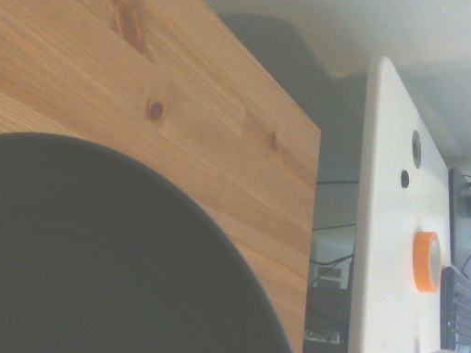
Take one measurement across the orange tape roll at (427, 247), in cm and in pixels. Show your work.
True span ~ 9.9 cm
Opposite edges: (427, 232), (427, 291)
Span in the image = 291 - 232 = 59 px
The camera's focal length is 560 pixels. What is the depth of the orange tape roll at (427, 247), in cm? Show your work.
Depth = focal length * true span / span in the image = 560 * 9.9 / 59 = 94.0 cm
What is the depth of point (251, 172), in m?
0.532
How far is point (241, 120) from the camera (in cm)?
52.1
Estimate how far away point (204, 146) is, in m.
0.466
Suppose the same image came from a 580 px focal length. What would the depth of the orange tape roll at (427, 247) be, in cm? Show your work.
Depth = focal length * true span / span in the image = 580 * 9.9 / 59 = 97.3 cm
